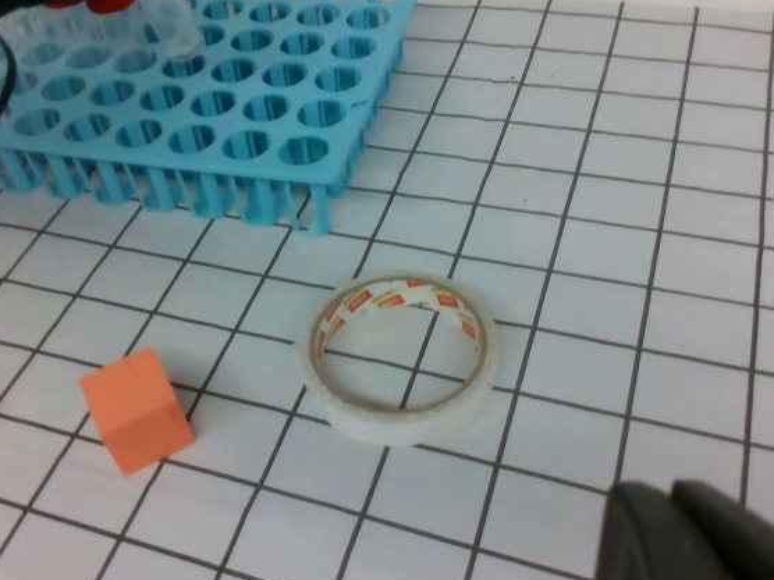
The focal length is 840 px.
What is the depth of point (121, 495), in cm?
37.9
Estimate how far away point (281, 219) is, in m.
0.487
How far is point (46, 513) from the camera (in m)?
0.377
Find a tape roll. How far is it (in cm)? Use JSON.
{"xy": [370, 423], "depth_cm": 37.1}
